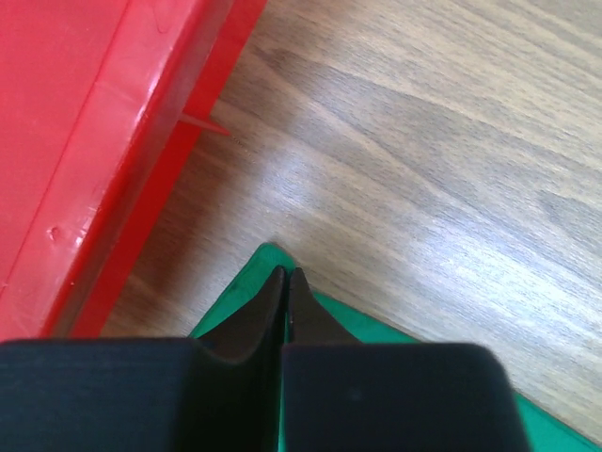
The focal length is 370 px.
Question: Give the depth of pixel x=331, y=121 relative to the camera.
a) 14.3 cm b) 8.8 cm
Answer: a

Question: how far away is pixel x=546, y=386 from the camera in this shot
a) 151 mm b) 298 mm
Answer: a

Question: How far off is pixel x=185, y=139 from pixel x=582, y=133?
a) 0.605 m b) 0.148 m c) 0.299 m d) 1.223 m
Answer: b

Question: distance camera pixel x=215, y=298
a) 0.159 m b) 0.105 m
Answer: a

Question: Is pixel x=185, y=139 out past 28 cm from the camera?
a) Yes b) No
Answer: b

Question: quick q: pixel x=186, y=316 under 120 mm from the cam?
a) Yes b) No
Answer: b

